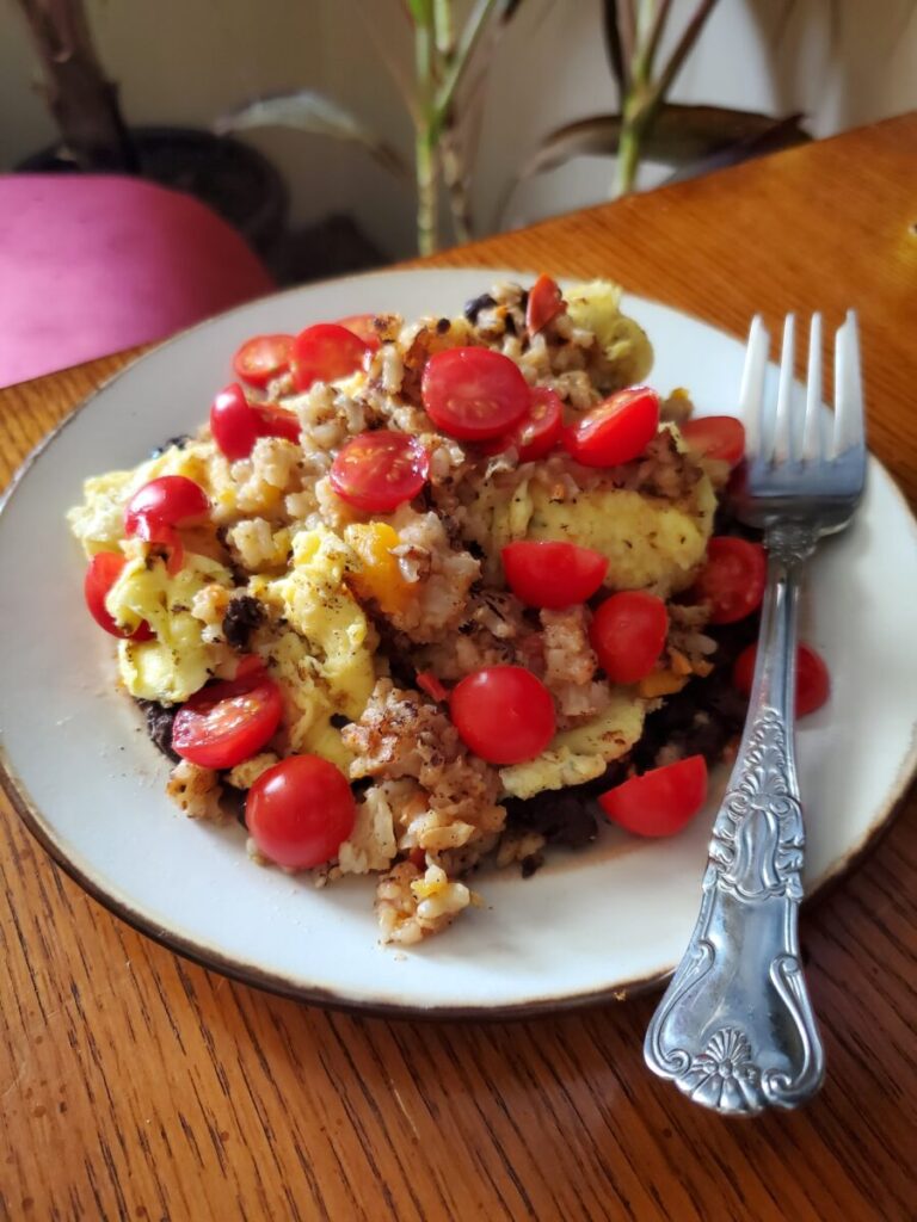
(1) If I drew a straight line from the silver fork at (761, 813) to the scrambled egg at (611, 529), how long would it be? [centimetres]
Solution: I'd say 8.6 centimetres.
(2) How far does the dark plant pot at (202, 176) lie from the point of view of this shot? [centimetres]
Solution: Maybe 79.0 centimetres.
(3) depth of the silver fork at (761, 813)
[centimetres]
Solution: Estimated at 31.8 centimetres.
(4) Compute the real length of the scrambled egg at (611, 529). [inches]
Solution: around 2.2 inches
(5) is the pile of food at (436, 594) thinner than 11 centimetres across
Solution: no
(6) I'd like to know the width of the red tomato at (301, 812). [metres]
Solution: I'd put it at 0.024 metres.
